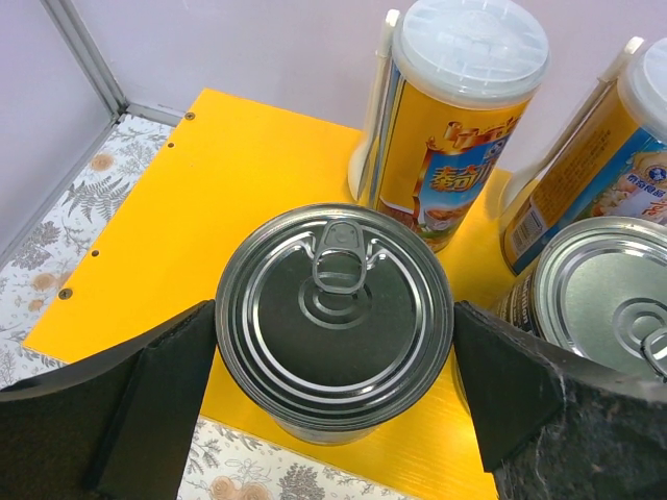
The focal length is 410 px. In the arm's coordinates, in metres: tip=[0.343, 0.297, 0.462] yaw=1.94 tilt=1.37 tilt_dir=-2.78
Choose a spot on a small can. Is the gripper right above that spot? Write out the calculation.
Small can: at (335, 317)
Where the gripper would land: (335, 305)
Offset right in the image ≈ 0.000 m
Offset up in the image ≈ -0.012 m
Image right, in the arm's axes = (cos(yaw), sin(yaw)) = (cos(1.94), sin(1.94)) = (-0.361, 0.933)
Image up, in the arm's axes = (-sin(yaw), cos(yaw)) = (-0.933, -0.361)
Move = offset right * image right + offset up * image up = 0.000 * (-0.361, 0.933) + (-0.012) * (-0.933, -0.361) = (0.011, 0.004) m
Target = tip + move = (0.343, 0.297) + (0.011, 0.004) = (0.354, 0.301) m
Distance to move = sqrt(0.011^2 + 0.004^2) = 0.012 m
Lined up (within 0.02 m)? 0.012 < 0.02, so yes
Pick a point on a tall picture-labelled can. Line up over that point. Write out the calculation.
Tall picture-labelled can: at (469, 59)
Where the gripper would land: (335, 305)
Offset right in the image ≈ 0.052 m
Offset up in the image ≈ 0.089 m
Image right, in the arm's axes = (cos(yaw), sin(yaw)) = (cos(1.94), sin(1.94)) = (-0.361, 0.933)
Image up, in the arm's axes = (-sin(yaw), cos(yaw)) = (-0.933, -0.361)
Move = offset right * image right + offset up * image up = 0.052 * (-0.361, 0.933) + 0.089 * (-0.933, -0.361) = (-0.102, 0.016) m
Target = tip + move = (0.343, 0.297) + (-0.102, 0.016) = (0.241, 0.313) m
Distance to move = sqrt((-0.102)^2 + 0.016^2) = 0.103 m
Already lined up (within 0.02 m)? 0.103 >= 0.02, so no
